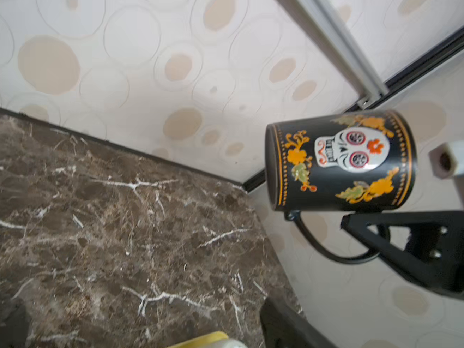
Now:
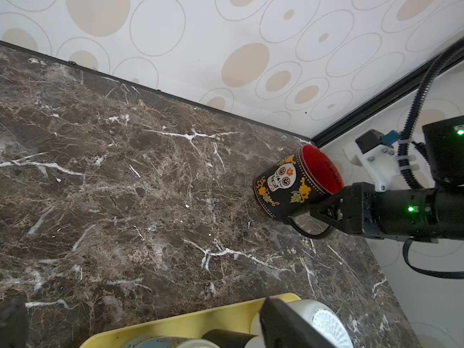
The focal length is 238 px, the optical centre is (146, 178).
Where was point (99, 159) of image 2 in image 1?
[42, 211]
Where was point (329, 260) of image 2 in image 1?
[255, 295]
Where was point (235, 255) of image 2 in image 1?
[170, 298]
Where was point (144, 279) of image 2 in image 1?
[80, 331]
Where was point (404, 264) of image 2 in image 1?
[316, 294]
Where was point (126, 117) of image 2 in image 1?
[72, 168]
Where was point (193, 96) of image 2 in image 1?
[139, 147]
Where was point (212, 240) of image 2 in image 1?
[150, 285]
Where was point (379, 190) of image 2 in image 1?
moved
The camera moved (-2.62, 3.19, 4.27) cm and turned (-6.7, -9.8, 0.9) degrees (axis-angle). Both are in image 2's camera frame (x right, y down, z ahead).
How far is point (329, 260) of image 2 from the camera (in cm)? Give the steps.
Same point in image 1: (255, 295)
Lens distortion: small, but non-square pixels can throw off triangulation
Estimated depth ≈ 49.9 cm
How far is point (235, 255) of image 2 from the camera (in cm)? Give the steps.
Same point in image 1: (170, 298)
Lens distortion: small, but non-square pixels can throw off triangulation
Estimated depth ≈ 39.5 cm
